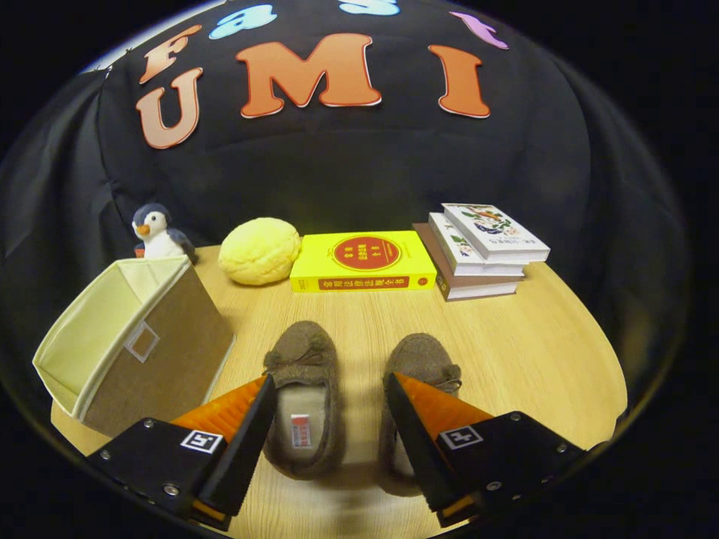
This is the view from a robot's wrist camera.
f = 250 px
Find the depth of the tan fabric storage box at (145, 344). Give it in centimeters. 15.3 cm
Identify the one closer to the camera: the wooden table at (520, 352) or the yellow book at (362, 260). the wooden table
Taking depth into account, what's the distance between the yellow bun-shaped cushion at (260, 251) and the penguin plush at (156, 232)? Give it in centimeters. 29.6 cm
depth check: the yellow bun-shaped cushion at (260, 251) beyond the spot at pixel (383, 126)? no
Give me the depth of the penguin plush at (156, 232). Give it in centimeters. 41.7 cm
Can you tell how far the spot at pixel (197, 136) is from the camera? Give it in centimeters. 48.7 cm
